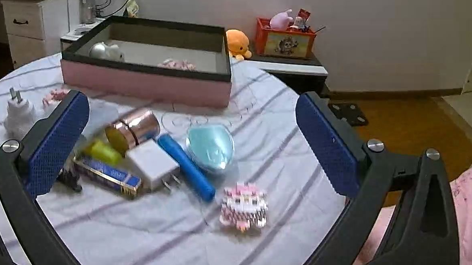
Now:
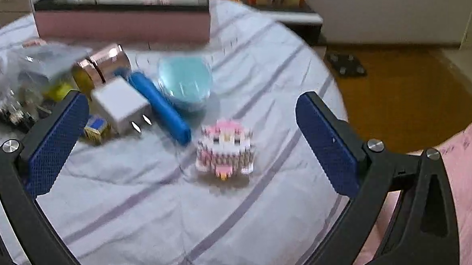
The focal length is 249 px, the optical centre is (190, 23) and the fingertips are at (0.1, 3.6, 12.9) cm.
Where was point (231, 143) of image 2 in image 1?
[249, 203]
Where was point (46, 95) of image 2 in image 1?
[82, 151]
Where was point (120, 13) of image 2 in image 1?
[147, 74]
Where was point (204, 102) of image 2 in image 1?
[226, 167]
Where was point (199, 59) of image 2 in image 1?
[223, 129]
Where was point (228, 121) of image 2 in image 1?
[246, 183]
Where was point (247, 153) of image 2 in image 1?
[262, 212]
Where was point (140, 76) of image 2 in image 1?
[167, 137]
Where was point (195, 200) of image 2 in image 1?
[218, 247]
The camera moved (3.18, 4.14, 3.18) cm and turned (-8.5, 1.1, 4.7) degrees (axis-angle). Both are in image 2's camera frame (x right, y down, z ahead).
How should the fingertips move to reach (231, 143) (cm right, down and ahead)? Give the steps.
Same point in image 1: (249, 203)
Lens distortion: too large to triangulate
Depth by eye ~ 16.6 cm
Right of the camera ~ 3.0 cm
Down from the camera ~ 8.8 cm
Offset = (right, down, depth) - fingertips = (3.0, 8.8, 16.6) - (0.1, 3.6, 12.9) = (2.9, 5.2, 3.7) cm
Would closing now pinch that exact spot? no
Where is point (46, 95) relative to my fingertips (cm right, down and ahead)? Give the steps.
Same point in image 1: (82, 151)
Lens distortion: too large to triangulate
Depth by eye ~ 21.1 cm
Right of the camera ~ -14.4 cm
Down from the camera ~ 7.2 cm
Offset = (right, down, depth) - fingertips = (-14.4, 7.2, 21.1) - (0.1, 3.6, 12.9) = (-14.5, 3.6, 8.2) cm
Would closing now pinch that exact spot? no
